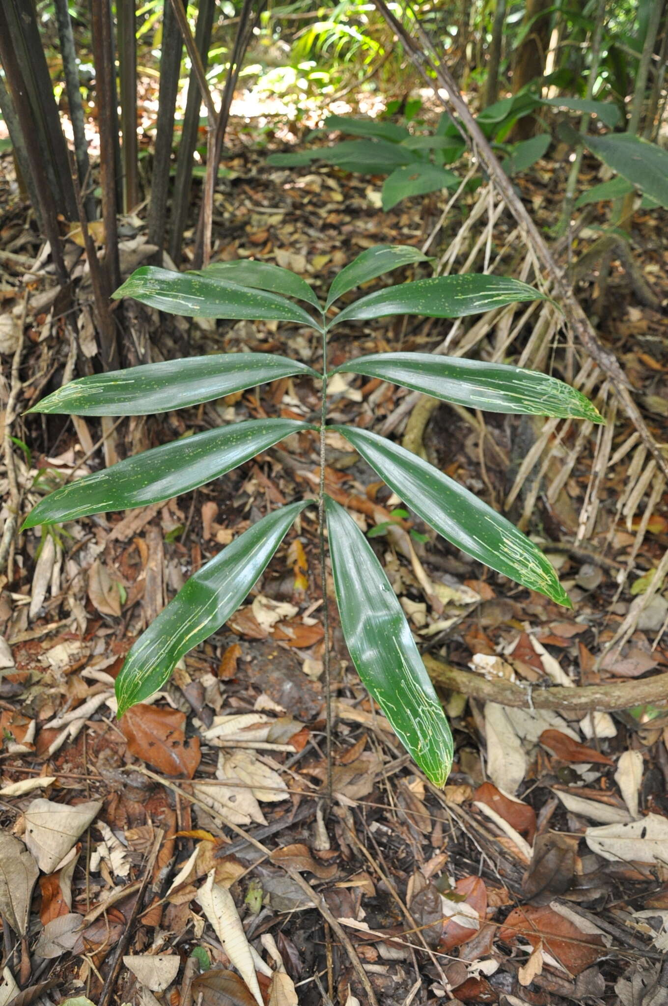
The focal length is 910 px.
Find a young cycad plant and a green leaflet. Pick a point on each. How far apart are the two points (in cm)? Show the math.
Young cycad plant: at (248, 438), depth ≈ 55.8 cm
Green leaflet: at (169, 384), depth ≈ 55.2 cm
Difference in the image plane ≈ 5.8 cm
Depth difference = 55.8 − 55.2 = 0.6 cm
Straight-line distance = √(difference in the image plane² + depth difference²) = √(5.8² + 0.6²) = 5.8 cm
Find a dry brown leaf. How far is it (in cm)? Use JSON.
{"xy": [553, 936], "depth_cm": 63.4}
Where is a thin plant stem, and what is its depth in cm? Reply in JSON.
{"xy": [322, 559], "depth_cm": 60.3}
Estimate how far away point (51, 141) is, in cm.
78.1
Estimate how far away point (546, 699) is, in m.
0.768
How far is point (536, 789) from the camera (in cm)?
74.1
